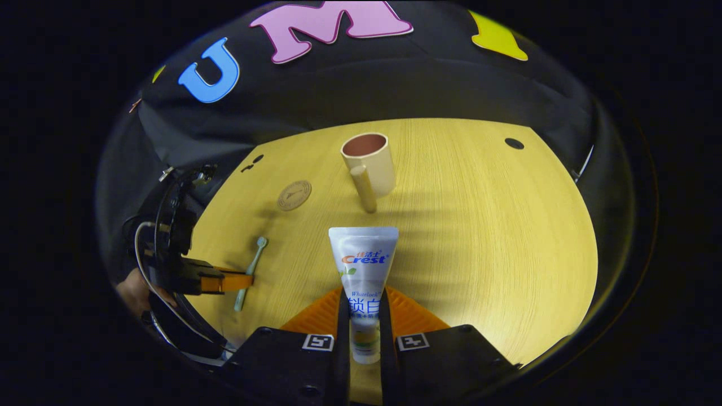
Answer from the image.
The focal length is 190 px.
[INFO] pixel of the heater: No heater in view.
[INFO] measured depth of the white toothpaste tube: 4.8 inches.
[INFO] dist the surface at <342, 194> to the toothbrush @ <251, 270>: 10.3 inches.
[INFO] the cup range from camera: 10.7 inches.
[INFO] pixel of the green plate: Green plate not found.
